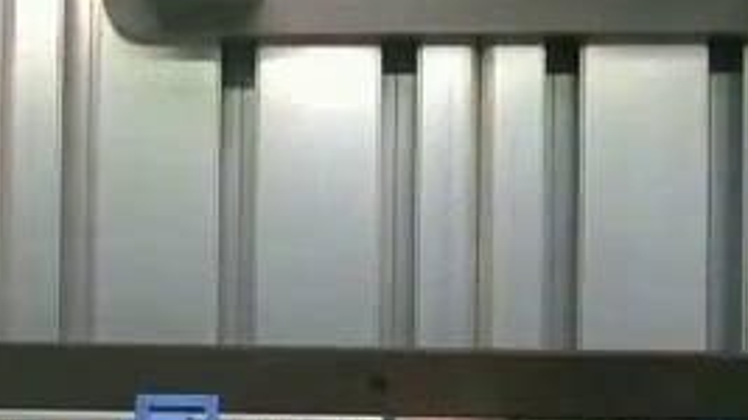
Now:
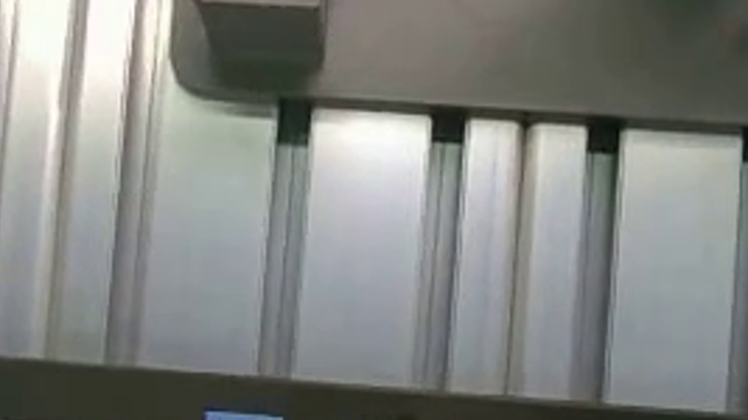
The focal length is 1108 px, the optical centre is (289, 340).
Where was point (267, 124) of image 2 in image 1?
[210, 67]
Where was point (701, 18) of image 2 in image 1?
out of view
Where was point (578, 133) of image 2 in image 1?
[535, 53]
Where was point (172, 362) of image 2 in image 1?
[130, 328]
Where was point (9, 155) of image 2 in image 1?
out of view
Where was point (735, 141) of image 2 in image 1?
[700, 51]
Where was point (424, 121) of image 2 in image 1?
[374, 53]
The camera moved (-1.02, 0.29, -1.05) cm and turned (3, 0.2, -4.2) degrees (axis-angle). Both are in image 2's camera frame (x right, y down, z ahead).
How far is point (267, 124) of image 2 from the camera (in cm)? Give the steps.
In image 1: (210, 67)
Lens distortion: small
Corrected for the turn = (210, 67) rotated by (-3, -0.2, 4.2) degrees = (225, 123)
Parallax in x = 225 - 267 = -42 px
Pixels from centre = 225 - 289 = -64 px
Depth = (focal length × move right - pixels from centre × move ahead) / parallax = (1108 × (-1.02) - (-64) × (-1.05)) / (-42) = (-1130.16 - 67.2) / (-42) = -1197.36 / (-42) = 28.5 cm
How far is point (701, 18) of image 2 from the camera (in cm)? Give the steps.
In image 1: out of view, so can't triangulate
Estimated depth ≈ 28.0 cm
